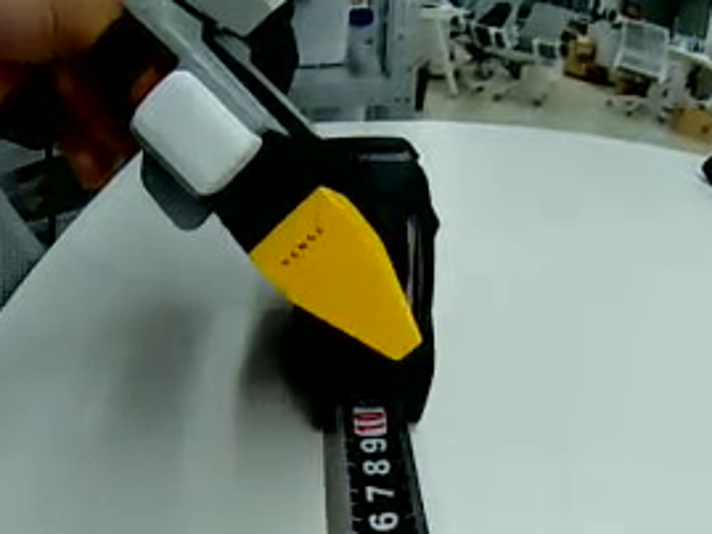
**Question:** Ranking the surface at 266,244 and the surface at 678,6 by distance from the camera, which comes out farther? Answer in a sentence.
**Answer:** Seen from the camera, of the surface at 266,244 and the surface at 678,6 the further one is the surface at 678,6.

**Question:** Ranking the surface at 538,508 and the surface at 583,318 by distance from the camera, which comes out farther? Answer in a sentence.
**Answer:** Seen from the camera, of the surface at 538,508 and the surface at 583,318 the further one is the surface at 583,318.

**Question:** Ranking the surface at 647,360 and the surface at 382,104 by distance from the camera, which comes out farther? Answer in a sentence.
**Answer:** Seen from the camera, of the surface at 647,360 and the surface at 382,104 the further one is the surface at 382,104.

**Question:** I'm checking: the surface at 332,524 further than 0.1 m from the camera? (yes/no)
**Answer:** Yes

